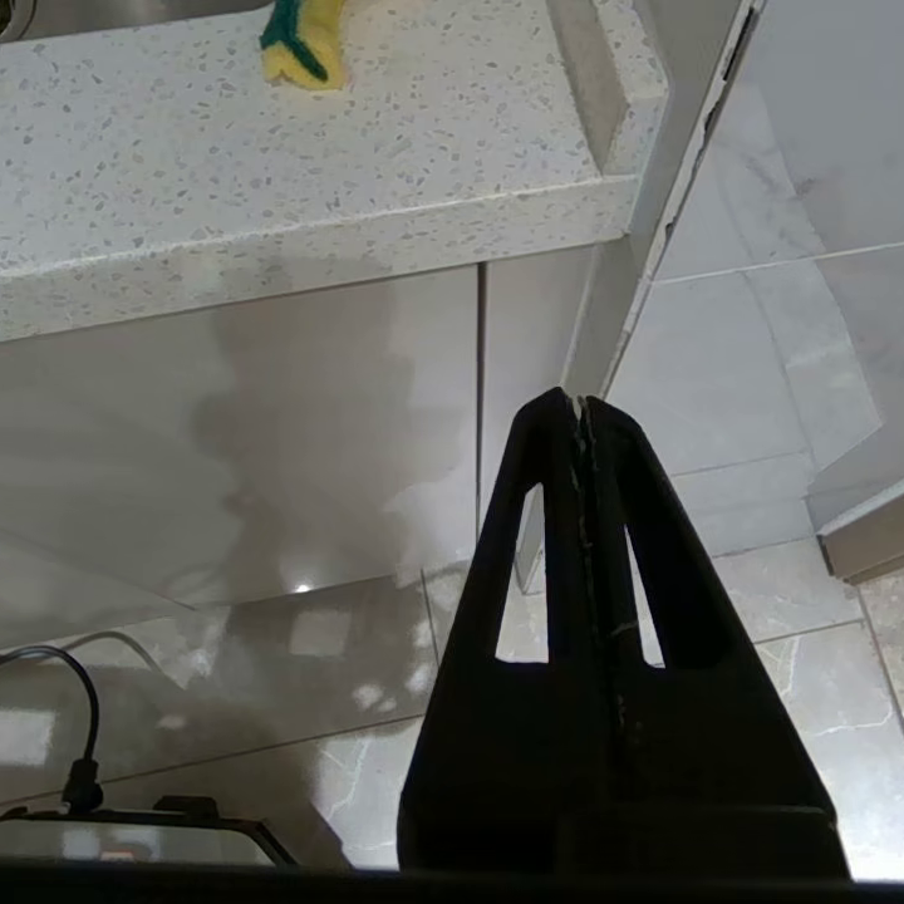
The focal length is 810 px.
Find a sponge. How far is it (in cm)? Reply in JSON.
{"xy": [303, 45], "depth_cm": 28.5}
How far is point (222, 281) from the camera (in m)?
0.306
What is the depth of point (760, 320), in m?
0.430
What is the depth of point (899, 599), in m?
1.118
